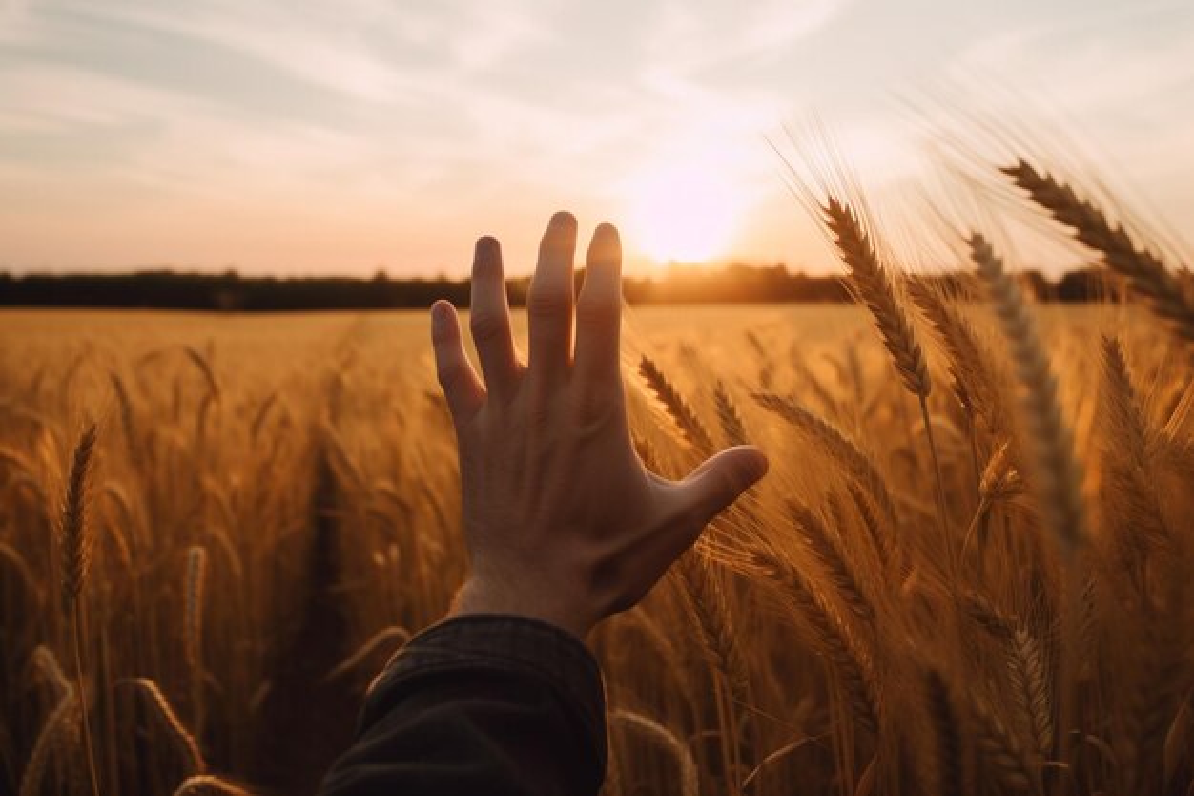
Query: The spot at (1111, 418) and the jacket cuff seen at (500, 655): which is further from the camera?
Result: the spot at (1111, 418)
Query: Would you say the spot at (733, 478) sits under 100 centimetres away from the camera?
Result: yep
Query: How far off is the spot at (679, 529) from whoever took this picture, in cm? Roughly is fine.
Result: ~65 centimetres
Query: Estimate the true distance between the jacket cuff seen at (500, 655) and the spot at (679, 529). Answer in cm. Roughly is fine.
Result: ~13 centimetres
